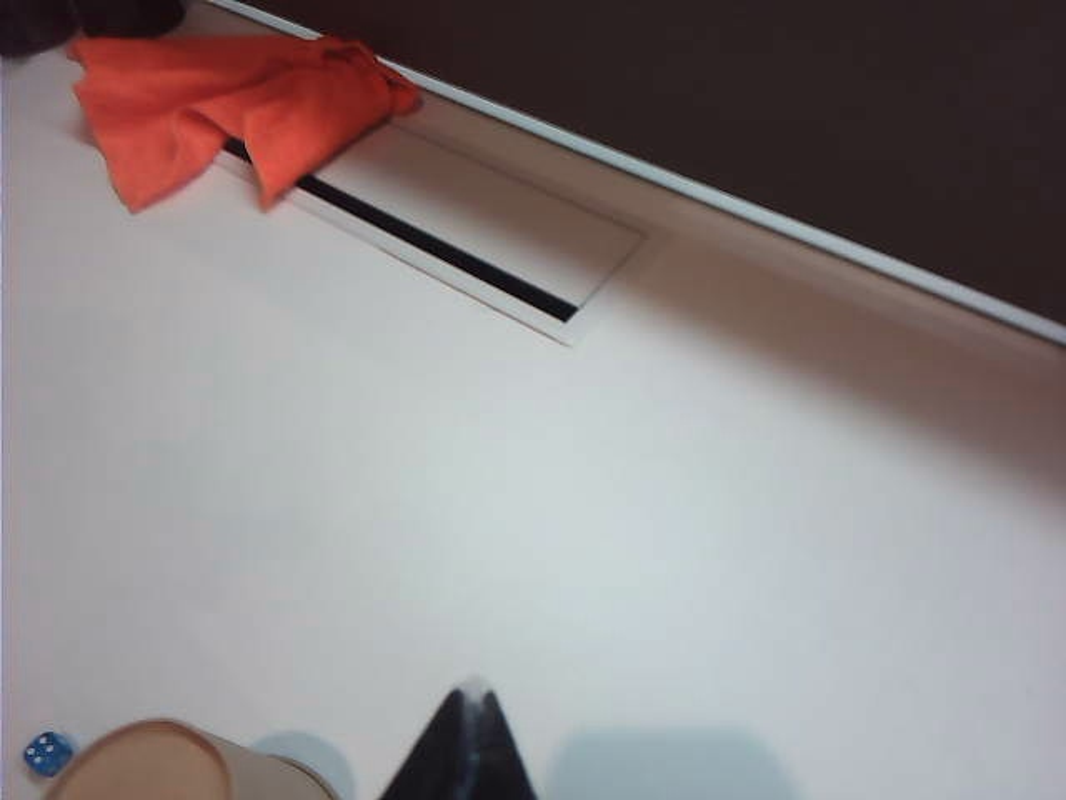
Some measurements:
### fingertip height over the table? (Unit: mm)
215 millimetres

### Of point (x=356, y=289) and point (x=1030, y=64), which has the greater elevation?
Point (x=1030, y=64)

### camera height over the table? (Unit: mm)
314 millimetres

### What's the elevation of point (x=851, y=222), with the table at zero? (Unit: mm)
35 millimetres

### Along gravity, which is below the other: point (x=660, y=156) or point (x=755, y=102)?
Point (x=660, y=156)

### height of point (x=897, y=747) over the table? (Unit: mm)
0 millimetres

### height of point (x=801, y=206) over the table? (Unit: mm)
33 millimetres

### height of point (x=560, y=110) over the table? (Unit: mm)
35 millimetres

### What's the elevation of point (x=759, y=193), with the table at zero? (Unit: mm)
31 millimetres

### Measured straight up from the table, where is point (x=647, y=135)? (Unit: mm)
42 millimetres

